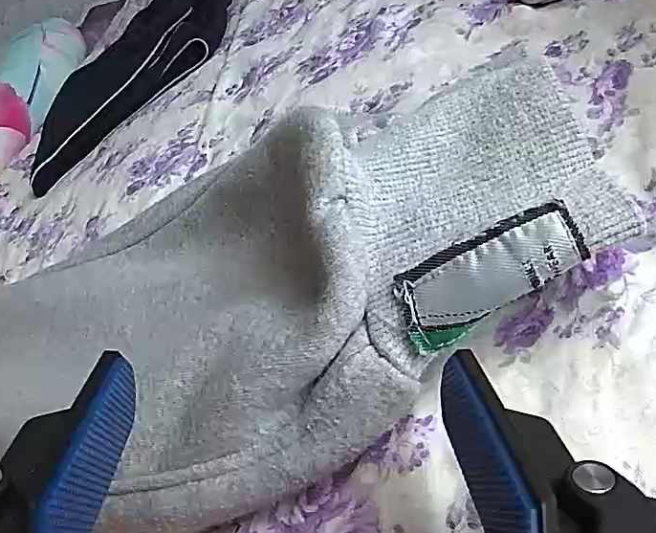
Input: Is the point at x=638, y=365 further away from the camera than the point at x=601, y=34? (Y/N)
Output: N
Input: Between the point at x=166, y=164 and the point at x=528, y=337, which is nearer the lens?
Output: The point at x=528, y=337
Input: The point at x=76, y=84 and the point at x=464, y=287: which of them is farther from the lens?
Output: The point at x=76, y=84
Input: Depth reading at the point at x=600, y=259?
Output: 147 mm
